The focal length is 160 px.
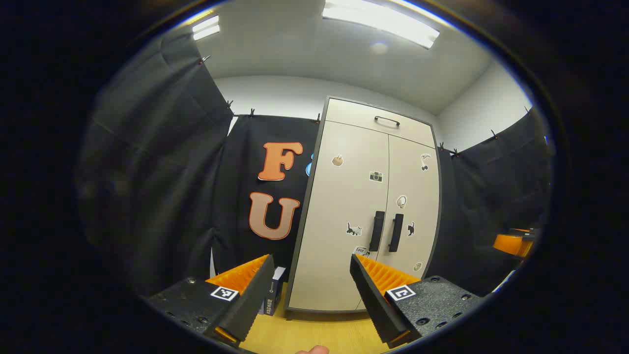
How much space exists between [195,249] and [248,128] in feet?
3.542

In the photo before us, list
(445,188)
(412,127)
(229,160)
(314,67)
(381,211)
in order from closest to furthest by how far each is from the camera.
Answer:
(381,211)
(412,127)
(445,188)
(229,160)
(314,67)

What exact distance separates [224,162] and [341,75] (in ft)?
6.275

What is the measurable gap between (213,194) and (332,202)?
0.856 m

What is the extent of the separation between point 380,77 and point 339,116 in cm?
175.2

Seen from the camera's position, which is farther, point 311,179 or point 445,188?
point 445,188

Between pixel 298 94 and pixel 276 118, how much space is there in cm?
84.2

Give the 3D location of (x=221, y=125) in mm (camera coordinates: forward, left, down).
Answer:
(911, 636, -433)

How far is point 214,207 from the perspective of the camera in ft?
2.966

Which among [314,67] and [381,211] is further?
[314,67]

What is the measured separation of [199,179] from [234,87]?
1.866m

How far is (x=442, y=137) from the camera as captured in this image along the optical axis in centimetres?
171.5

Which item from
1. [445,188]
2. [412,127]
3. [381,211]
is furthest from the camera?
[445,188]

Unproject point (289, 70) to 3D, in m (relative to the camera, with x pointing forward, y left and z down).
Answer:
(1.669, 0.318, -1.741)

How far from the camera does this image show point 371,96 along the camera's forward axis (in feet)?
5.738

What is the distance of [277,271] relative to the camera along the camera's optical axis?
0.567 metres

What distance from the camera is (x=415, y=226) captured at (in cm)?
45.5

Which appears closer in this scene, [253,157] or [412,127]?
[412,127]

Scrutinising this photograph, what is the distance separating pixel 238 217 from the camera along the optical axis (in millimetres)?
986

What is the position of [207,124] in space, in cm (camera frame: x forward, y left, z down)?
(72.8, 62.3, -37.3)

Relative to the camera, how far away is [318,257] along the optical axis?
44.6cm

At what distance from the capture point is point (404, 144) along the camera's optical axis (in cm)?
55.2

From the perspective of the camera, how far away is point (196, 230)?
0.707 metres
